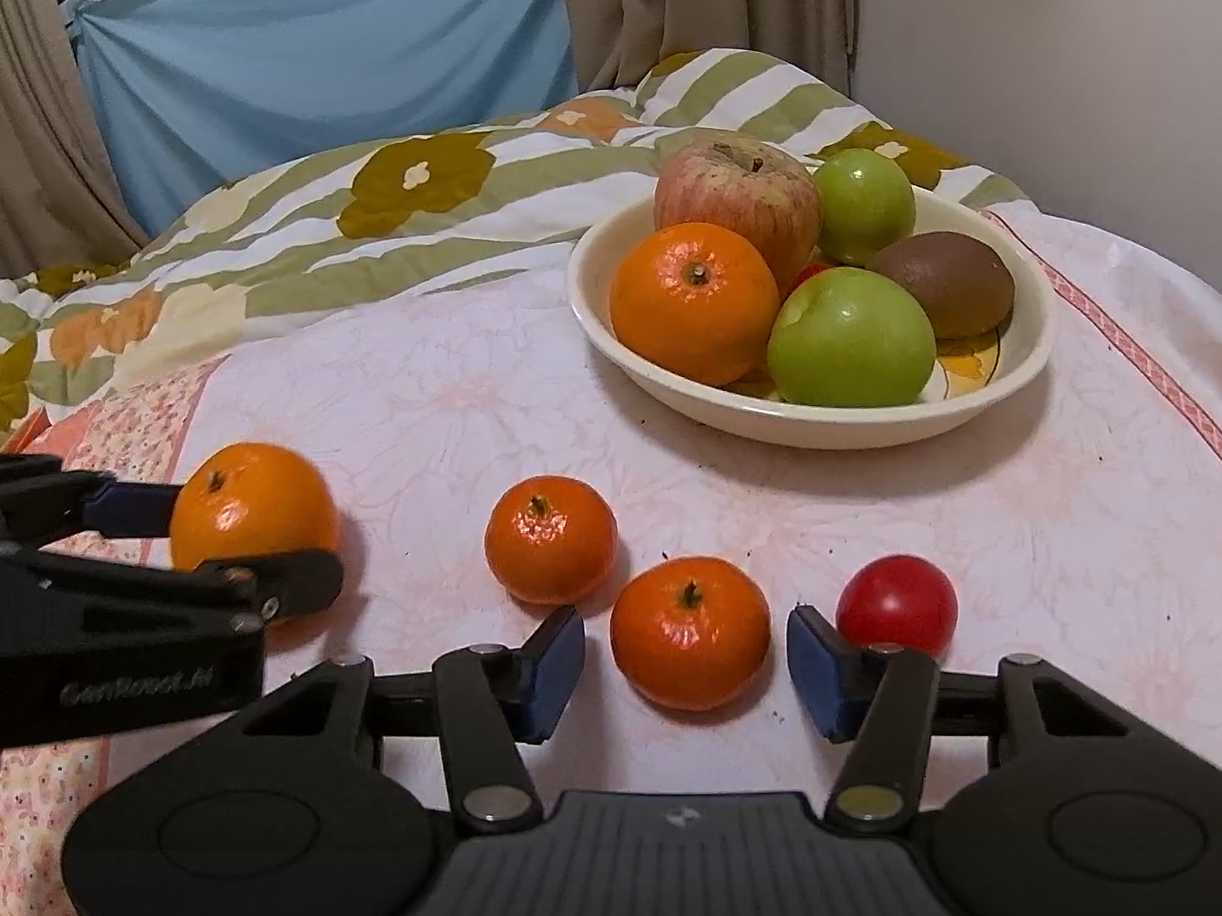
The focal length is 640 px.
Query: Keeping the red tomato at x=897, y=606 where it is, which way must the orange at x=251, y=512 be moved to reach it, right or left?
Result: right
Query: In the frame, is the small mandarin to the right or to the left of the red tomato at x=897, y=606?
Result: left
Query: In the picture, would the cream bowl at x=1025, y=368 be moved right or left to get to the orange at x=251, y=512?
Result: left
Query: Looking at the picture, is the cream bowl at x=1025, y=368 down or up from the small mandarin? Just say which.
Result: up
